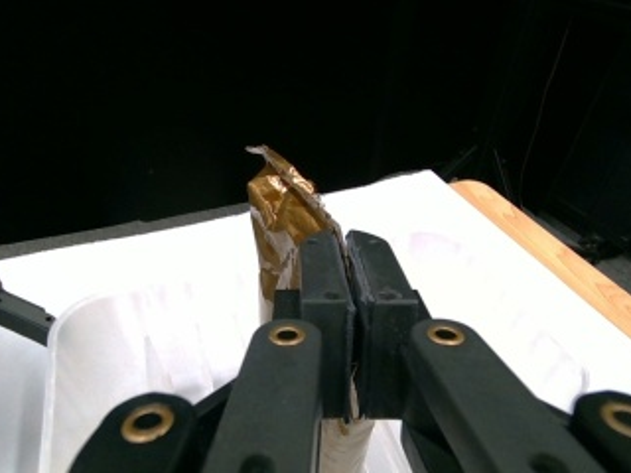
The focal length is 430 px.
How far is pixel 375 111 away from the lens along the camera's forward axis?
4.304ft

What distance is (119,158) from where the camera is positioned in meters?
1.110

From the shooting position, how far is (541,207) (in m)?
1.536

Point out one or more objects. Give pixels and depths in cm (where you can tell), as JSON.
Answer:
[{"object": "crumpled gold packet", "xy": [282, 207]}, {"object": "tub", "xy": [123, 345], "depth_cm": 23.9}]

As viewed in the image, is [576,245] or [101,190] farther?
[576,245]

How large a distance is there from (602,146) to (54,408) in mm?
1610

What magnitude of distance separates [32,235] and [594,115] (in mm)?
1702

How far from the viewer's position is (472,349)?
0.065 metres

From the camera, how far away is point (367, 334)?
79 mm

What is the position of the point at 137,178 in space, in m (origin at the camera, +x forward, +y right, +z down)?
(1.164, -0.491, -0.160)

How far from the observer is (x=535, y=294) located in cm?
36.5

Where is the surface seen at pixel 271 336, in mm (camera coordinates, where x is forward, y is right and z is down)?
(69, -7, 16)

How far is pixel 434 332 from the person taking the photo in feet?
0.230

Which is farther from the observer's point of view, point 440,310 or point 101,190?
point 101,190

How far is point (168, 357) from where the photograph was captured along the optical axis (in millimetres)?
258

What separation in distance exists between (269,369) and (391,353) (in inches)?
1.10

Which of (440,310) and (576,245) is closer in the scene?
(440,310)

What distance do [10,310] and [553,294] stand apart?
1.286ft
